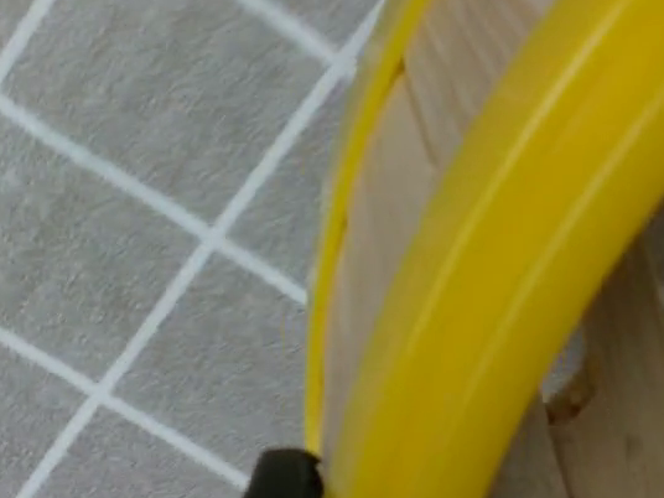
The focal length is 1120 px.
Along the viewing direction, how far away is the point at 214,4? Answer: 0.193 m
What's the distance to the point at 468,296 from the camera position? Answer: 0.067 m
camera to the point at 221,240 distance pls Answer: 0.212 m
I need to know: is the point at 321,46 over 0.3 m from the camera? Answer: nope
Guess how far the point at 222,93 is from the lens. Answer: 0.200 m
Say how far the point at 647,76 is from the point at 221,240. Answer: 0.156 m
Give the depth of the point at 647,76 relative to the camera. Answer: 0.061 m
